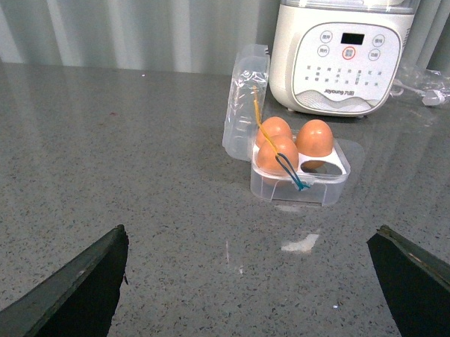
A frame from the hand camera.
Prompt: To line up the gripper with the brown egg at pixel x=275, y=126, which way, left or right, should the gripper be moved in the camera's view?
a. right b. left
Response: a

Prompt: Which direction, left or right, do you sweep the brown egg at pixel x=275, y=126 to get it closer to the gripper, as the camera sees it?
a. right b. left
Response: b

